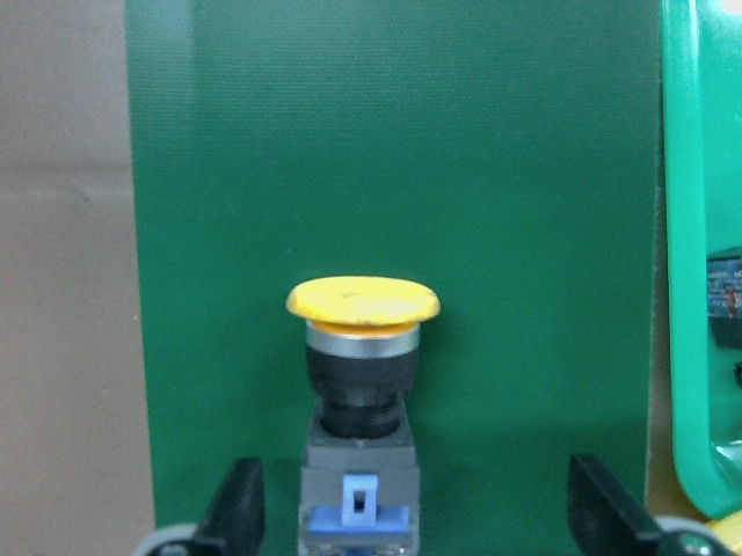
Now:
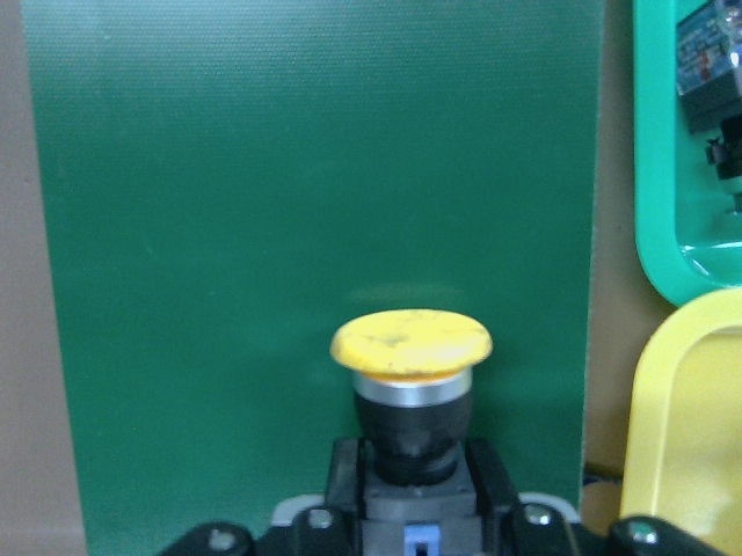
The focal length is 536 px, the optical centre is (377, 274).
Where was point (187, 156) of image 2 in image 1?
[283, 443]
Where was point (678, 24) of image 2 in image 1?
[707, 258]
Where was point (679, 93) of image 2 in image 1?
[709, 313]
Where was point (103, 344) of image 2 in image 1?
out of view
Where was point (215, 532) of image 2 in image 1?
on the gripper
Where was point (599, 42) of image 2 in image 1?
[651, 344]
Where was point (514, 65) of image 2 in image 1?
[575, 364]
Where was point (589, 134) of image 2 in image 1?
[642, 421]
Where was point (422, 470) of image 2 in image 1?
moved
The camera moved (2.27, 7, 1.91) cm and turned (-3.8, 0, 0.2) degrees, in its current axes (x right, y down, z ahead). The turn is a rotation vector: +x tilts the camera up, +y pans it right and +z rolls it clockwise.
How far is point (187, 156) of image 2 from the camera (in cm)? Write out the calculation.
In image 1: (283, 443)
Lens distortion: small
Corrected for the turn = (283, 443) rotated by (3.8, 0, -0.2) degrees = (285, 405)
Parallax in y = 405 - 156 = 249 px
Pixels from centre = 405 - 274 = 131 px
Depth = (focal length * move down - pixels from centre * move ahead) / parallax = (536 * 7 - 131 * 1.91) / 249 = (3752 - 250.21) / 249 = 3501.79 / 249 = 14.1 cm
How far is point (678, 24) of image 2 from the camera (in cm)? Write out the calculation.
In image 1: (707, 258)
Lens distortion: small
Corrected for the turn = (707, 258) rotated by (3.8, 0, -0.2) degrees = (708, 221)
Parallax in y = 221 - 24 = 197 px
Pixels from centre = 221 - 274 = -53 px
Depth = (focal length * move down - pixels from centre * move ahead) / parallax = (536 * 7 - (-53) * 1.91) / 197 = (3752 - (-101.23)) / 197 = 3853.23 / 197 = 19.6 cm
